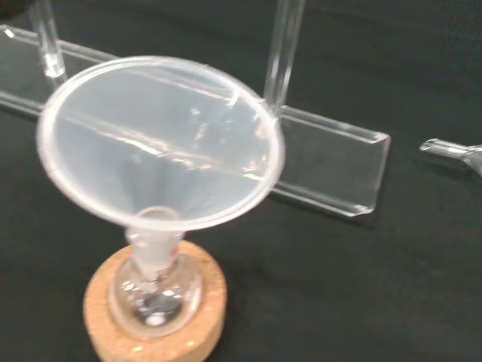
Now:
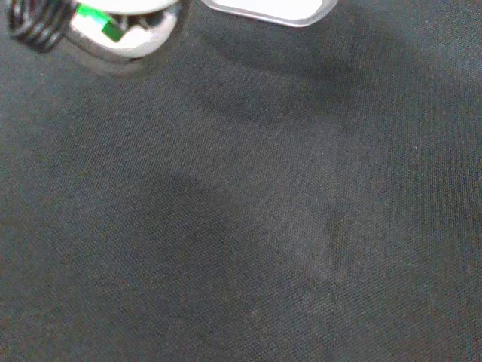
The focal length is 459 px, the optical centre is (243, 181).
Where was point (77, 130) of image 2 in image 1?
[454, 226]
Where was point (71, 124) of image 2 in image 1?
[451, 223]
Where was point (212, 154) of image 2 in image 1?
out of view
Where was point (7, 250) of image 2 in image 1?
[448, 269]
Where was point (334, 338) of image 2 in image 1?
out of view
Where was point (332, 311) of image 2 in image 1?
out of view
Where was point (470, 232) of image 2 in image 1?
out of view
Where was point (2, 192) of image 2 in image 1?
[436, 248]
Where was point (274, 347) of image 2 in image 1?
out of view
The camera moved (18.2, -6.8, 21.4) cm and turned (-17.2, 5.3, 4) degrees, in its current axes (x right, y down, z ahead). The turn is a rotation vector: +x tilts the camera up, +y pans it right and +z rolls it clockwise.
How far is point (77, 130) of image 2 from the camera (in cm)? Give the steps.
Match in image 1: (454, 226)
Lens distortion: small
With the camera's turn undone = (454, 226) rotated by (17.2, -5.3, -4) degrees = (406, 74)
Disparity in x = 406 − 77 = 329 px
Pixels from centre = 406 − 243 = 163 px
Depth = (focal length × move right − pixels from centre × move ahead) / disparity = (459 × 18.2 − 163 × 21.4) / 329 = (8353.8 − 3488.2) / 329 = 4865.6 / 329 = 14.8 cm
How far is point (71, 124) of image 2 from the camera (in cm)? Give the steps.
Match in image 1: (451, 223)
Lens distortion: small
With the camera's turn undone = (451, 223) rotated by (17.2, -5.3, -4) degrees = (403, 72)
Disparity in x = 403 − 71 = 332 px
Pixels from centre = 403 − 243 = 160 px
Depth = (focal length × move right − pixels from centre × move ahead) / disparity = (459 × 18.2 − 160 × 21.4) / 332 = (8353.8 − 3424) / 332 = 4929.8 / 332 = 14.8 cm
